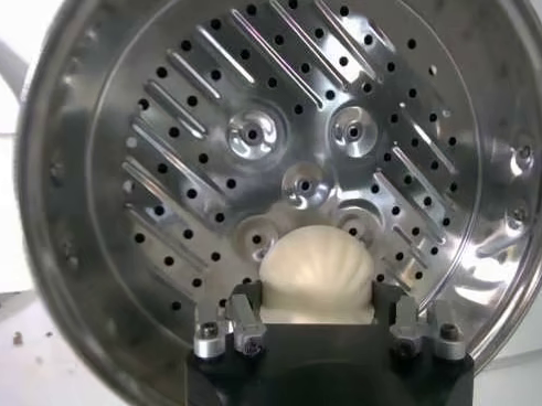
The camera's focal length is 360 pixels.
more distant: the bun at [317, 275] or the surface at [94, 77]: bun at [317, 275]
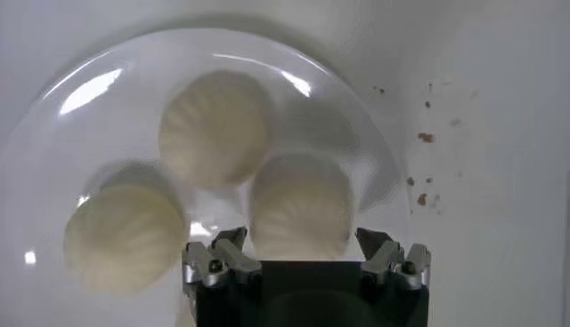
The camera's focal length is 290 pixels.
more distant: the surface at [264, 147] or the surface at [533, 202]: surface at [533, 202]
